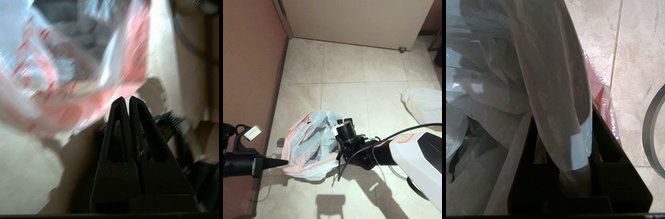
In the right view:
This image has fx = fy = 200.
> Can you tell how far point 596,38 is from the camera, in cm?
30
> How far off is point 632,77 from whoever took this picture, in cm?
31
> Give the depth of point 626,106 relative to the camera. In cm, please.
32
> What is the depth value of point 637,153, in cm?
33
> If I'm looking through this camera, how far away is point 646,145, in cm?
33
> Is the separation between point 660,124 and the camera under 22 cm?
no
